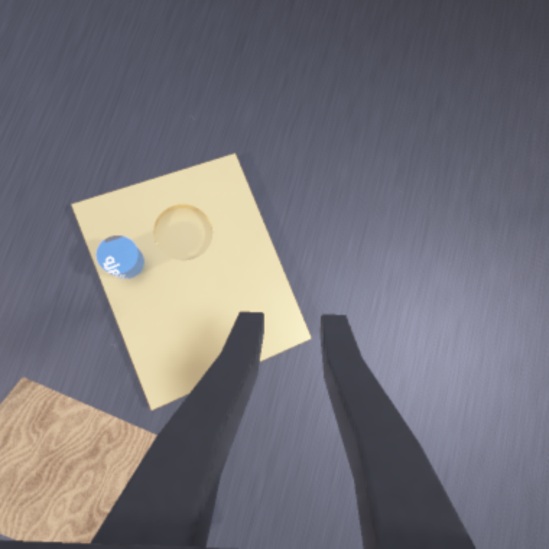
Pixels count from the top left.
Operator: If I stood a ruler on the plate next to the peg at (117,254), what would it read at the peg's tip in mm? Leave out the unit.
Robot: 32
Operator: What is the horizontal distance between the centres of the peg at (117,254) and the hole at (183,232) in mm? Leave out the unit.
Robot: 49
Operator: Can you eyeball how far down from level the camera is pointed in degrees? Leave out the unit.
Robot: 78
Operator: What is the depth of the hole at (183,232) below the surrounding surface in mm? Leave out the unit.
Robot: 10
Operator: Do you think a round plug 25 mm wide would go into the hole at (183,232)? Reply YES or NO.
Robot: YES.
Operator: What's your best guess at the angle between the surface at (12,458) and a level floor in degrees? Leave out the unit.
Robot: 32
